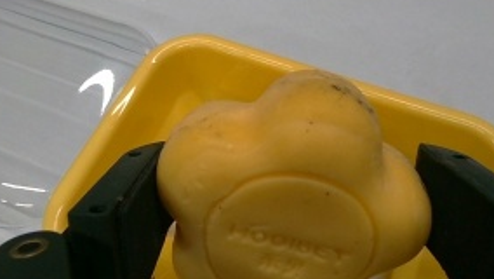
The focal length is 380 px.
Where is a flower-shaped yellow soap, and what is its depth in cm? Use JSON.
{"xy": [296, 199], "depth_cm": 7.0}
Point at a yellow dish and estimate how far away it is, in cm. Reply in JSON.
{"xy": [200, 68], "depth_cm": 14.1}
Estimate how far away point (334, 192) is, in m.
0.069
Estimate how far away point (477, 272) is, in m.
0.072
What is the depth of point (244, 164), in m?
0.069
